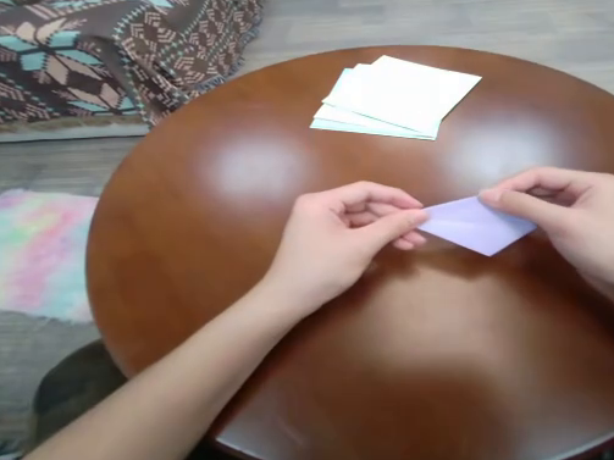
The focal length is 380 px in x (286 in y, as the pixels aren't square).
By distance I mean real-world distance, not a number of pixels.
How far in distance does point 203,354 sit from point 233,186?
0.241 m

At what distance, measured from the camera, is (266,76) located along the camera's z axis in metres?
0.501

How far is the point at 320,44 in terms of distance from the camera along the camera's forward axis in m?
1.542

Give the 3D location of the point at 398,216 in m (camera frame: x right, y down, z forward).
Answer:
(0.064, -0.013, 0.265)

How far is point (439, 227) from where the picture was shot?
274 mm

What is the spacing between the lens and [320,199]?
0.266 m

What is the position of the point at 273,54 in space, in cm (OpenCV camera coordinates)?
(-16.4, -105.8, 160.3)

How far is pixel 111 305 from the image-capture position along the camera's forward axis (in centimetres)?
37.0

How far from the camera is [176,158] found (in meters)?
0.469

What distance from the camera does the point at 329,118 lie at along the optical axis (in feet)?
1.424

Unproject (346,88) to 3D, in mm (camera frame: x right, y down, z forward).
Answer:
(49, -241, 454)

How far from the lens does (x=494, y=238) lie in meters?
0.264

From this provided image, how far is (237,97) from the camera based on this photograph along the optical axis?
1.619 ft
